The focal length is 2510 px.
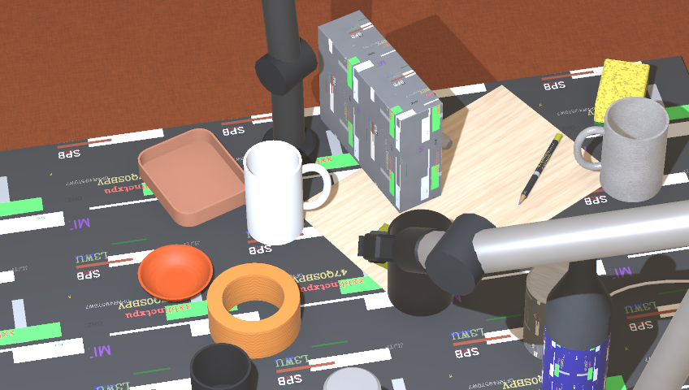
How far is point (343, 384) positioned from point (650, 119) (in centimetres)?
61.3

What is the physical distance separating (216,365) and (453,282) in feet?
1.569

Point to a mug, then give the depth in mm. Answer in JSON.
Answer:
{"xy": [278, 192], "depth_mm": 3103}

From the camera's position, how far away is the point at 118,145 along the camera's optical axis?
10.833ft

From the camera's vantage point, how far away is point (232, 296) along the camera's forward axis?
3.087 m

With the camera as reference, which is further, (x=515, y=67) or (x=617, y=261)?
(x=515, y=67)

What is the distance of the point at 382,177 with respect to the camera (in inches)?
126.47

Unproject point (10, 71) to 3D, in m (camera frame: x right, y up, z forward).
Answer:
(-0.568, 0.210, 4.282)

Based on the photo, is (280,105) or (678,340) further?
(280,105)

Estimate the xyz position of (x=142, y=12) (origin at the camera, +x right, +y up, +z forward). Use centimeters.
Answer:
(-35.2, 31.8, 438.3)

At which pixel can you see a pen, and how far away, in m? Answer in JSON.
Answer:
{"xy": [540, 167], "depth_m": 3.249}

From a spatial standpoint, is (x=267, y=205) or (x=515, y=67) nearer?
(x=267, y=205)

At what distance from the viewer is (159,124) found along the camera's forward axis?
4187mm

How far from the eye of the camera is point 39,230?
3.196 m

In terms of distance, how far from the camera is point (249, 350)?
119.38 inches

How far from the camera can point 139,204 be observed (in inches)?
127.00

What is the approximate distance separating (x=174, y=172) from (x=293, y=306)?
1.052 feet

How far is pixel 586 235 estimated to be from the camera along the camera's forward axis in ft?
8.317

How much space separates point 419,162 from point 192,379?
1.442 ft
